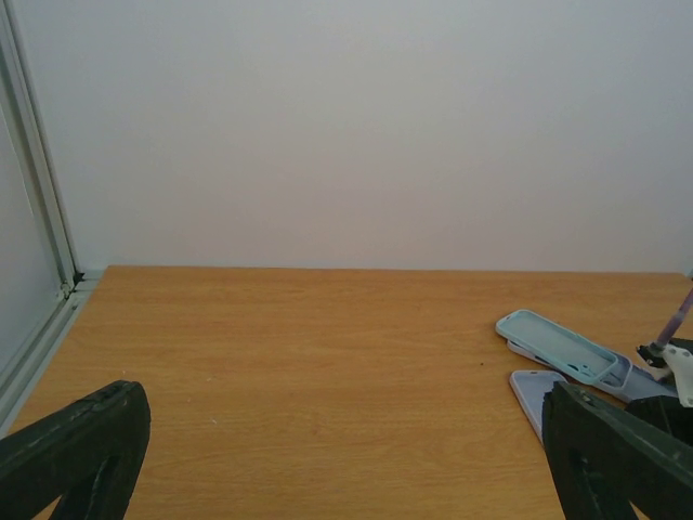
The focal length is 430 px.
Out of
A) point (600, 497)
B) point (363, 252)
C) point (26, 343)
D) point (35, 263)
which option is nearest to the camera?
point (600, 497)

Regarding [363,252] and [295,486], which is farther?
[363,252]

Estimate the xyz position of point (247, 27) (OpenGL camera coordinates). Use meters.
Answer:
(-0.120, 0.286, -0.525)

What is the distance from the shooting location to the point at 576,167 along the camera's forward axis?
0.70m

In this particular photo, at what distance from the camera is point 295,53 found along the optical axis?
54.9cm

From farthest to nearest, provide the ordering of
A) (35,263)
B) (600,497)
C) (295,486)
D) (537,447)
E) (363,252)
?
(363,252) → (35,263) → (537,447) → (295,486) → (600,497)

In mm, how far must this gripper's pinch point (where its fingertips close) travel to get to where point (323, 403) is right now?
422

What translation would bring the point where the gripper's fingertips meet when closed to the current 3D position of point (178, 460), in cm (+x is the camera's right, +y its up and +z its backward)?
(-16.3, -16.7, -31.9)

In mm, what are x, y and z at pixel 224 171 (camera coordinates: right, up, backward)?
(-175, 126, -625)

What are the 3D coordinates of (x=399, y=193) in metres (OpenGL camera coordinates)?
(0.090, 0.102, -0.682)

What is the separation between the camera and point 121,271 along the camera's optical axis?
2.193 feet

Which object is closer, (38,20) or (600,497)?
(600,497)

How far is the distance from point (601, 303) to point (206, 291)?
0.67 meters

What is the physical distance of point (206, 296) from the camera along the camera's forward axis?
25.10 inches

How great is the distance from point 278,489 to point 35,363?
1.143 feet

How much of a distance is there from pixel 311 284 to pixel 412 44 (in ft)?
1.25

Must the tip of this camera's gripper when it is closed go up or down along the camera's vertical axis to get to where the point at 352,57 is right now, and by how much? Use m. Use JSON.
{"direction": "up", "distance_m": 0.298}

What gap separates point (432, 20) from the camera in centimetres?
54.7

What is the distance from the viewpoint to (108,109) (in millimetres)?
559

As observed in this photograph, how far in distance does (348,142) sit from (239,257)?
0.857ft

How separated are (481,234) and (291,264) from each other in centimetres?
33.7

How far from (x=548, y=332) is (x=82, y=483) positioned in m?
0.65

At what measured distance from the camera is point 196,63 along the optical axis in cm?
54.1

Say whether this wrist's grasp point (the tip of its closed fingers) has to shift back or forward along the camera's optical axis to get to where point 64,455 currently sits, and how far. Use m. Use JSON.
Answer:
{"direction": "back", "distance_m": 0.027}

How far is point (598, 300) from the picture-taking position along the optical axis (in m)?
0.74

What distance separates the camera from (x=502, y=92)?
61.2 centimetres

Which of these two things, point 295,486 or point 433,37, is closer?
point 295,486
